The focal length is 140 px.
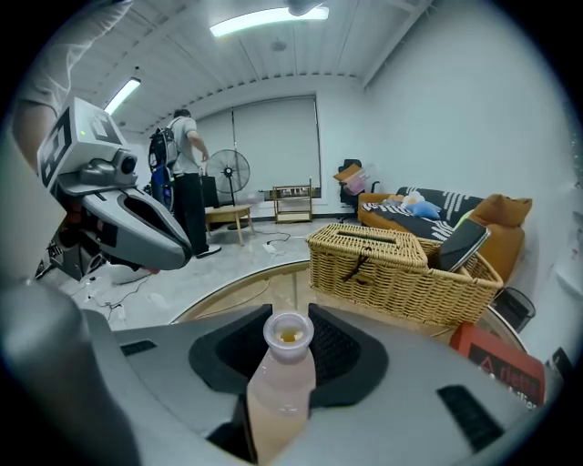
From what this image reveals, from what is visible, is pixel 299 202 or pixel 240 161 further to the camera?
pixel 299 202

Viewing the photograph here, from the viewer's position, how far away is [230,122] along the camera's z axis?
2.37 metres

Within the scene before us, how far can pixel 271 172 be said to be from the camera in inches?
105.23

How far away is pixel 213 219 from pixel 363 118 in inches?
125.99

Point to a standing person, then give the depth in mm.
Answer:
(188, 150), 1036 mm

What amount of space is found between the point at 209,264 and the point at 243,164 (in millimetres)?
1878

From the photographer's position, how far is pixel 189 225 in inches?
49.47

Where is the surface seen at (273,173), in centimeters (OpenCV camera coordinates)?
(-39.2, -123.9, 267.7)

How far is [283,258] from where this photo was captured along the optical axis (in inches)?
51.83

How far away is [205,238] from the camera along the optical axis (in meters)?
1.44

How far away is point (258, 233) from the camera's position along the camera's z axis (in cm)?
212.5

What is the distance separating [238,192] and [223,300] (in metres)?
2.98

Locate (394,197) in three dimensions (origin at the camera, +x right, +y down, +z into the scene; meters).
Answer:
(1.423, -0.498, 1.631)

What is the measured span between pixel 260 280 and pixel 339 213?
8.752 ft

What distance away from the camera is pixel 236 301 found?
0.25 meters

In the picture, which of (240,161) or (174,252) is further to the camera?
(240,161)

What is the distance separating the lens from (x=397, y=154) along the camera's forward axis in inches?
64.88

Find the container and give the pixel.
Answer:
[280, 390]

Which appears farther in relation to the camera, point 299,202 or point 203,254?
point 299,202
